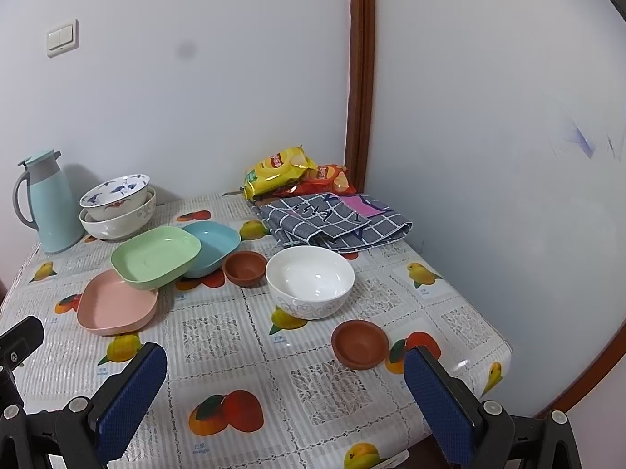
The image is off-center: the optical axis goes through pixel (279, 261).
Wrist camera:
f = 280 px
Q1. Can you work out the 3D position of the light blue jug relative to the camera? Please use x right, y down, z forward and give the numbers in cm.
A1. (-53.5, -14.8, 46.1)

